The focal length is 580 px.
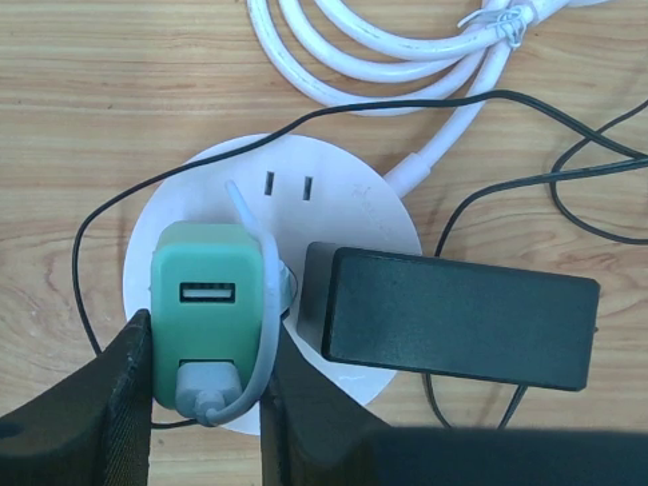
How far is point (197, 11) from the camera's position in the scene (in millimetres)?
211

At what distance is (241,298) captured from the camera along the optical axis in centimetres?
12.1

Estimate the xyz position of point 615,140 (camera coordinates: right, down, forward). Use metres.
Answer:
(0.111, -0.040, 0.243)

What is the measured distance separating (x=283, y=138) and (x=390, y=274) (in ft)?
0.216

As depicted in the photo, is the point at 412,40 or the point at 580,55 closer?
the point at 412,40

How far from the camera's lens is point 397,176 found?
212mm

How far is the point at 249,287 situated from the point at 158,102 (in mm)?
117

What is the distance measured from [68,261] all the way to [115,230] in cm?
2.1

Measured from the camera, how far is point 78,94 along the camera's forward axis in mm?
203

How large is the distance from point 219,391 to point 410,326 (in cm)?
5.4

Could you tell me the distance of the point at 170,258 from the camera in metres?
0.119

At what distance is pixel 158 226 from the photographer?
181mm

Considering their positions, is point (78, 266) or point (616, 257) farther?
point (616, 257)

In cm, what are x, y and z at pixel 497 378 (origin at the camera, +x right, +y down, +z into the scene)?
(4.4, 3.5, 15.5)

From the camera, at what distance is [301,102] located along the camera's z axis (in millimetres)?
219

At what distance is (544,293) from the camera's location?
15.6 centimetres

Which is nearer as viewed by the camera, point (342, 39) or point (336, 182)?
point (336, 182)

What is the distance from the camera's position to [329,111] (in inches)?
8.07

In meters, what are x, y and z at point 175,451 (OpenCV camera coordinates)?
(-0.056, 0.080, 0.211)

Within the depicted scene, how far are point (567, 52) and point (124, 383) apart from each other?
0.215 m

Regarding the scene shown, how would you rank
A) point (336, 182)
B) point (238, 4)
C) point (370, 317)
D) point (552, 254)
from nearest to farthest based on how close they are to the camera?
point (370, 317)
point (336, 182)
point (238, 4)
point (552, 254)

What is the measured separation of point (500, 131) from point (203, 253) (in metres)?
0.153

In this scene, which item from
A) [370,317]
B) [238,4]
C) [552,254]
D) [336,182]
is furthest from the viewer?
[552,254]
